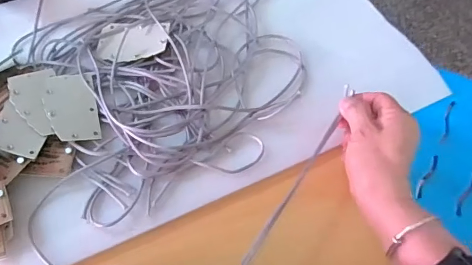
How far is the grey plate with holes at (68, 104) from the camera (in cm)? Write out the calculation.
Edges: (72, 74), (72, 142)
Physical span ≈ 7.5 cm
Span in the image = 142 - 74 = 68 px
Focal length ≈ 410 px
Depth = focal length · physical span / span in the image = 410 · 7.5 / 68 = 45.2 cm
